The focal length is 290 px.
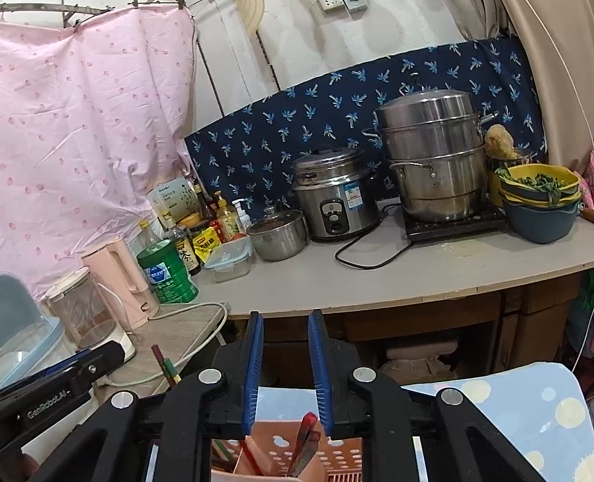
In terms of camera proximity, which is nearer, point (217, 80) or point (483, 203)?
point (483, 203)

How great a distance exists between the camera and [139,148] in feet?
3.102

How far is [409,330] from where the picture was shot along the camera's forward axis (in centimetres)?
67.3

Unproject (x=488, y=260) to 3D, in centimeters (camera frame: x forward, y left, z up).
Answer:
(54.0, -42.8, -3.9)

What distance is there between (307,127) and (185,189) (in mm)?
585

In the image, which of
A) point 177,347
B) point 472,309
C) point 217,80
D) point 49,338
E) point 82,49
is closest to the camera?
point 49,338

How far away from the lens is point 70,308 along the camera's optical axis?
489mm

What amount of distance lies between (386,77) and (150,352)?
1087mm

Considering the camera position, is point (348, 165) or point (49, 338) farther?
point (348, 165)

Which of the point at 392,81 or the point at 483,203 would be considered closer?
the point at 483,203

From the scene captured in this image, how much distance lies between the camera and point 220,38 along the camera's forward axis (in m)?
1.033

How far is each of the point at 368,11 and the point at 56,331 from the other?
4.485 ft

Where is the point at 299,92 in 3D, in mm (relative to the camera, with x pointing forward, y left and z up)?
(967, -13, 547)

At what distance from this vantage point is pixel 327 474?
0.877ft

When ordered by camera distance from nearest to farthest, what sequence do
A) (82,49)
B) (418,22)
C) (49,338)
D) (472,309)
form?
(49,338) < (472,309) < (82,49) < (418,22)

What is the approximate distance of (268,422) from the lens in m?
0.242

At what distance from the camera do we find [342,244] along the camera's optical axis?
0.862 m

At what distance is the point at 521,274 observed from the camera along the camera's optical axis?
0.455 meters

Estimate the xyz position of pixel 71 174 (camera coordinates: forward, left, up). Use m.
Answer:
(0.650, 0.668, 0.205)

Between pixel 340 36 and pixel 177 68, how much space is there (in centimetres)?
69.5

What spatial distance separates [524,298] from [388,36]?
101.9 cm

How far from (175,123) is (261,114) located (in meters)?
0.375

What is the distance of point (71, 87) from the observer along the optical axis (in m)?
0.651
